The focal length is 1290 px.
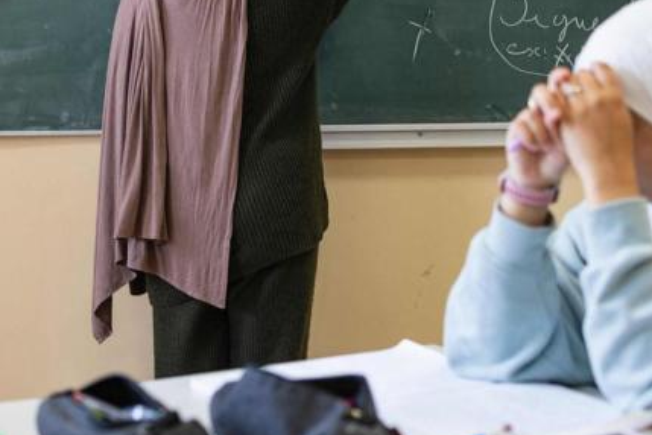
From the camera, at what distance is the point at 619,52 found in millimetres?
1747

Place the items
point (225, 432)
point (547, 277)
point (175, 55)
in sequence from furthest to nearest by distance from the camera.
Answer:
point (175, 55), point (547, 277), point (225, 432)

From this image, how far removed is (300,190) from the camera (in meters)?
3.10

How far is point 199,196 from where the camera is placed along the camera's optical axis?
10.1ft

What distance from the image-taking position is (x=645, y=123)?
1.73 m

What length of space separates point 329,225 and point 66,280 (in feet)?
2.38

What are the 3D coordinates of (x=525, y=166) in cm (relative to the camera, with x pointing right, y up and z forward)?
(27, 7, 176)

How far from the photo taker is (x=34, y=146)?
350 centimetres

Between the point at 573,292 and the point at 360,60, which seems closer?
the point at 573,292

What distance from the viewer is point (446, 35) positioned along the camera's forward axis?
349 centimetres

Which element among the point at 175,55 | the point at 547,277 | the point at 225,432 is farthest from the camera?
the point at 175,55

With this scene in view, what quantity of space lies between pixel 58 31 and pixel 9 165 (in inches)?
15.1

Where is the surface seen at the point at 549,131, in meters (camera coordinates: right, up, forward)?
(0.30, 0.12, 1.72)

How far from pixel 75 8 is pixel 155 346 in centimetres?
93

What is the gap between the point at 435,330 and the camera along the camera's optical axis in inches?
143

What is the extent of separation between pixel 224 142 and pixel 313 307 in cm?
74

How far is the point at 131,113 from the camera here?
3109 mm

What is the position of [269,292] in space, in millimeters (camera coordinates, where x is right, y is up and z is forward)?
(-133, -178, 3104)

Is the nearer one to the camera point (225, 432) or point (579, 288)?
point (225, 432)

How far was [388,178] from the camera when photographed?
3.55m

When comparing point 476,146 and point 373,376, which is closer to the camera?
point 373,376

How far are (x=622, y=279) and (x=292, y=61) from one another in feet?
5.44

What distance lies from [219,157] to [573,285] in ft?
4.43
